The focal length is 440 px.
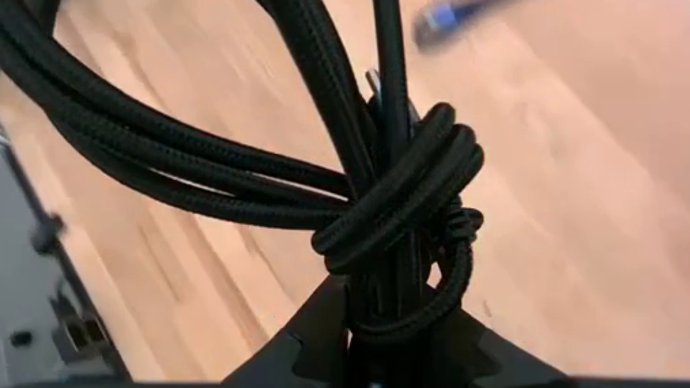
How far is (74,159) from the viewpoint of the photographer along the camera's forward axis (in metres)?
0.56

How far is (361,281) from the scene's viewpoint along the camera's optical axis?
3.33 inches

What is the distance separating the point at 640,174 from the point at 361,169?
1.253 ft

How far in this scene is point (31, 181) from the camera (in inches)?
22.85

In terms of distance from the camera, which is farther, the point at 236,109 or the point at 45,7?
the point at 236,109

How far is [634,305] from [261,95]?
15.90 inches

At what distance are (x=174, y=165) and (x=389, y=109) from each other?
41 millimetres

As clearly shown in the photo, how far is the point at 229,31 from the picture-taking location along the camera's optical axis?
0.51 metres

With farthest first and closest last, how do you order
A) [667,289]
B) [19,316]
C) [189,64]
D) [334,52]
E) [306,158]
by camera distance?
1. [19,316]
2. [189,64]
3. [306,158]
4. [667,289]
5. [334,52]

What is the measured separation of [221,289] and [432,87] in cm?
30.8

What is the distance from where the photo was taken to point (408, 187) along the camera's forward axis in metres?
0.08

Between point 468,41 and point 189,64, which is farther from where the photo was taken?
point 189,64

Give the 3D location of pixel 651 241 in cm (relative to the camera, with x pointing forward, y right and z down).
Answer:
(37.0, 25.0, 3.9)

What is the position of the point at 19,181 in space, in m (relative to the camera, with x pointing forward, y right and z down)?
(0.587, -0.456, -0.018)

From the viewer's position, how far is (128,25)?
553 mm

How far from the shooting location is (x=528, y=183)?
1.318 ft

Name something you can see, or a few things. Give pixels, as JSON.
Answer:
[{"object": "black cable", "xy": [207, 144]}]

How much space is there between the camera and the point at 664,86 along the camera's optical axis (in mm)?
379
